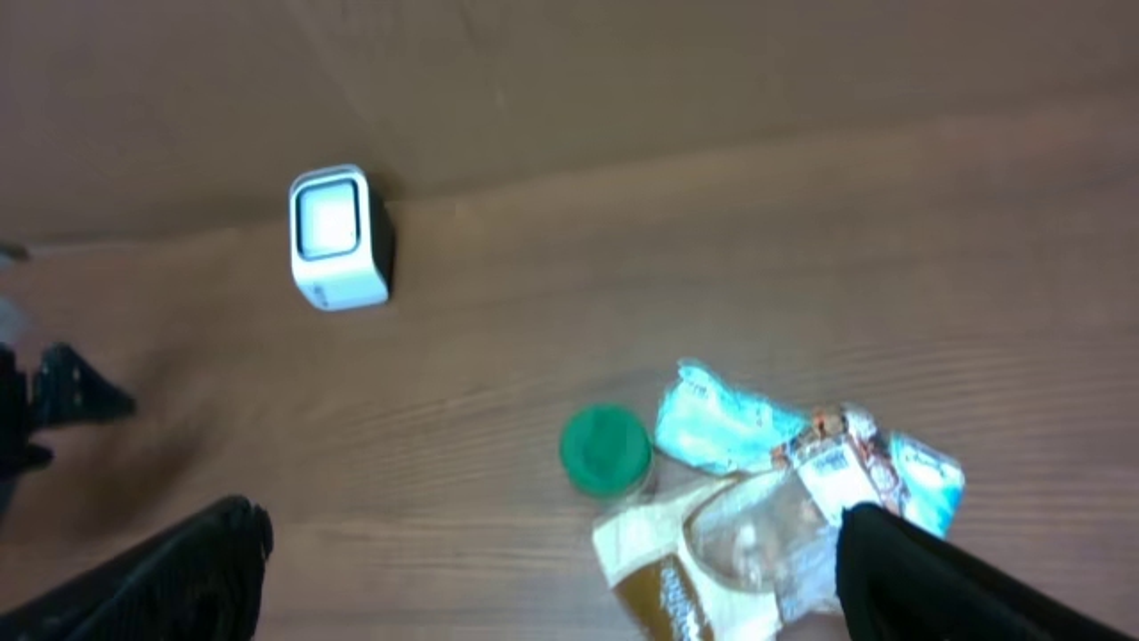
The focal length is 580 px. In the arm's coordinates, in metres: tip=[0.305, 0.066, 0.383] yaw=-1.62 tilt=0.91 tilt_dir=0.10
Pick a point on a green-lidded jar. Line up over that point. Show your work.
Green-lidded jar: pixel (607, 446)
Going straight down, the gripper lands at: (659, 591)
Gap right in the image ≈ -0.029 m
Gap up in the image ≈ 0.093 m
Image right, in the arm's axes = (cos(yaw), sin(yaw)) = (cos(-1.62), sin(-1.62)) = (-0.049, -0.999)
Image up, in the arm's axes = (-sin(yaw), cos(yaw)) = (0.999, -0.049)
Move = gap right * image right + gap up * image up = -0.029 * (-0.049, -0.999) + 0.093 * (0.999, -0.049) = (0.094, 0.024) m
New position = tip + move = (0.305, 0.066) + (0.094, 0.024) = (0.399, 0.090) m
Distance to move = sqrt(0.094^2 + 0.024^2) = 0.097 m
Already lined up (within 0.02 m)? 0.097 >= 0.02, so no
